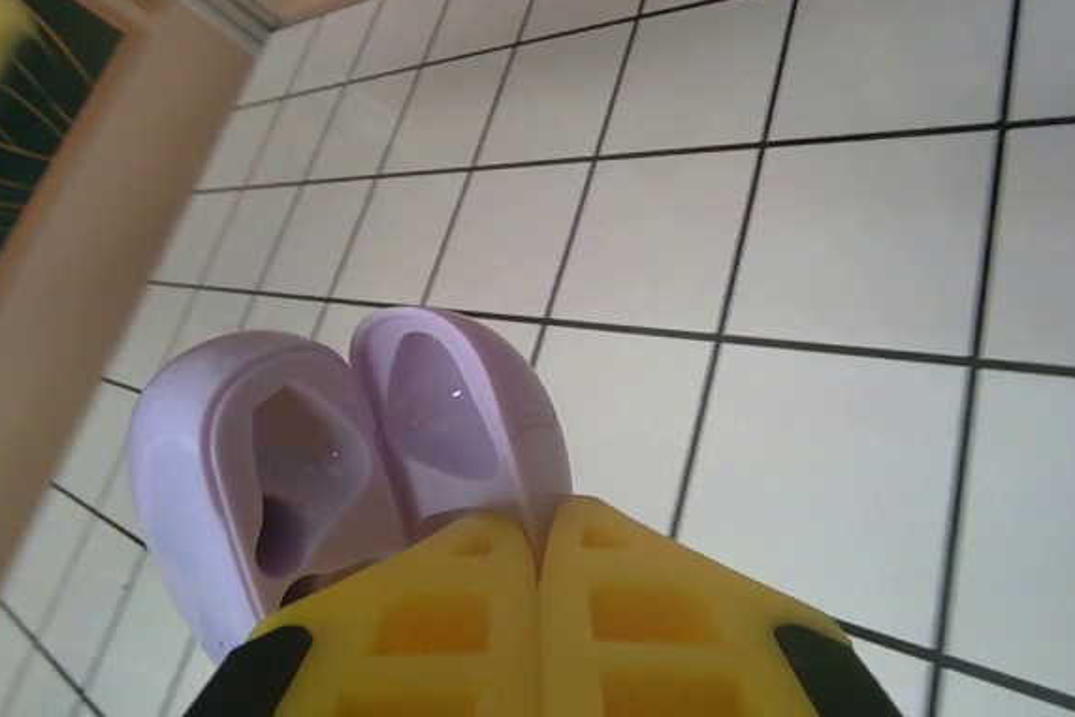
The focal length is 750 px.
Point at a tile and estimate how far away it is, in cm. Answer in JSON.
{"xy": [827, 452], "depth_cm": 28.3}
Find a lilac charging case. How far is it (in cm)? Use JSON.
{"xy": [290, 467], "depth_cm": 8.4}
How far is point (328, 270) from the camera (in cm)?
54.4
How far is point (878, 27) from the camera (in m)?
0.35
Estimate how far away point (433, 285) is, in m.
0.46
